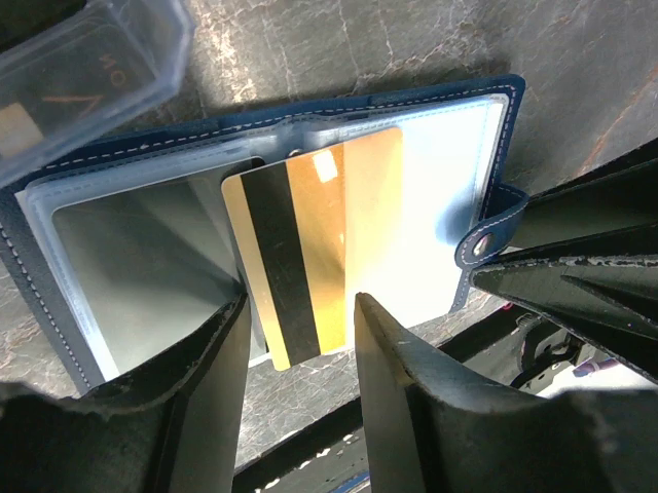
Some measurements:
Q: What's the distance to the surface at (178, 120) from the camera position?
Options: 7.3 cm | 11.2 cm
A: 11.2 cm
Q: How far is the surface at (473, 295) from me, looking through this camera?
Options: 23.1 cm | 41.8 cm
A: 23.1 cm
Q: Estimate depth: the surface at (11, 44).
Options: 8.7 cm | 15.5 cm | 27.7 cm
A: 8.7 cm
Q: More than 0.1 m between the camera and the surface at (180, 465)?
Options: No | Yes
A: No
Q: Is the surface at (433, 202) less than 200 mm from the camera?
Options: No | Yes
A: Yes
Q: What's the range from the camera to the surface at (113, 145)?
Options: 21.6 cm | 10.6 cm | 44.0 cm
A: 10.6 cm
